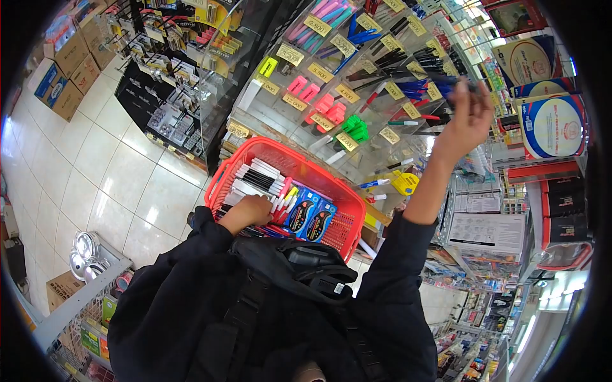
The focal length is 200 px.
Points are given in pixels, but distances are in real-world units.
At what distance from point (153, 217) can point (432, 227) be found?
1.429 m

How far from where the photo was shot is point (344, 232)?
23.73 inches

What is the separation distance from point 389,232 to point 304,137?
32.7 centimetres

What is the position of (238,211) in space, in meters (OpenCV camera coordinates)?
(-0.128, 0.043, 0.399)

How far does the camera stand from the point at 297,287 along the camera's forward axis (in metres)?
0.294

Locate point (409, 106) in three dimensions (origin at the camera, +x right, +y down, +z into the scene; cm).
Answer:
(25.4, -19.6, 37.4)

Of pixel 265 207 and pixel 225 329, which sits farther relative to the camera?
pixel 265 207

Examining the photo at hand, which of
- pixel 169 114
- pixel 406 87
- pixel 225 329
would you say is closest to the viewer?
pixel 225 329

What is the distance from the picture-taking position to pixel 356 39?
1.005 feet

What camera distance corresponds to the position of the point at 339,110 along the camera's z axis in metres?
0.399

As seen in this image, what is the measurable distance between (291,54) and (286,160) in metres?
0.329

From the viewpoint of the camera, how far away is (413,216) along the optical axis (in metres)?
0.300

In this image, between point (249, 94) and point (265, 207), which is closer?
point (249, 94)

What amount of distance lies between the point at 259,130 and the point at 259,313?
0.393m

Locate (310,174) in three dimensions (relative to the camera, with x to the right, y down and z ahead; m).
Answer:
(0.036, -0.053, 0.621)

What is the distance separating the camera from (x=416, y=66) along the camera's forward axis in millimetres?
309

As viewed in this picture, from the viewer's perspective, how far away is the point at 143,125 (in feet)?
2.751

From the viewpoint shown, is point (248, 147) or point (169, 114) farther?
point (169, 114)

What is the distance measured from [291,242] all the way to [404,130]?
42.8cm

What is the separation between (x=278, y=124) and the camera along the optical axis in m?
0.494

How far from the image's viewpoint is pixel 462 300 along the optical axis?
3.349 metres

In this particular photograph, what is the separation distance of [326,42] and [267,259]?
42.3 cm

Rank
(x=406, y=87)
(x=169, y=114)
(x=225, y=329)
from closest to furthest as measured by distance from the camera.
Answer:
1. (x=225, y=329)
2. (x=406, y=87)
3. (x=169, y=114)
